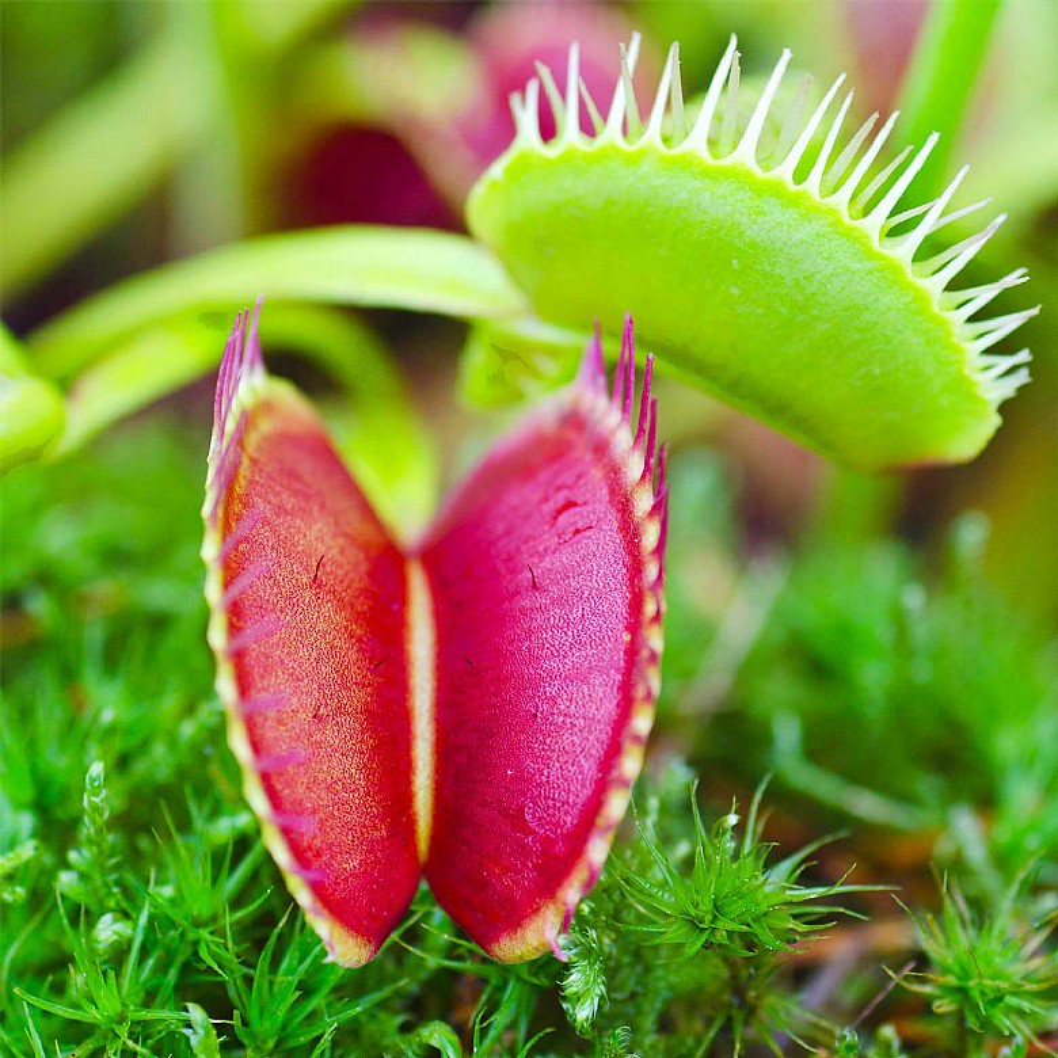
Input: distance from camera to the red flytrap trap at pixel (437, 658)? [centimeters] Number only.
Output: 7.2
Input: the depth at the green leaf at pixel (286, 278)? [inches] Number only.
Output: 3.4
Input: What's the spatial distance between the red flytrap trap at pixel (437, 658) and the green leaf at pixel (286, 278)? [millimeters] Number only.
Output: 23
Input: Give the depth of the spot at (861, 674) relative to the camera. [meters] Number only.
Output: 0.094
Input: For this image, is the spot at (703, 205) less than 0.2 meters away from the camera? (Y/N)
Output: Y
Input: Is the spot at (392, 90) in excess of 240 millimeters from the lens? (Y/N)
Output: N
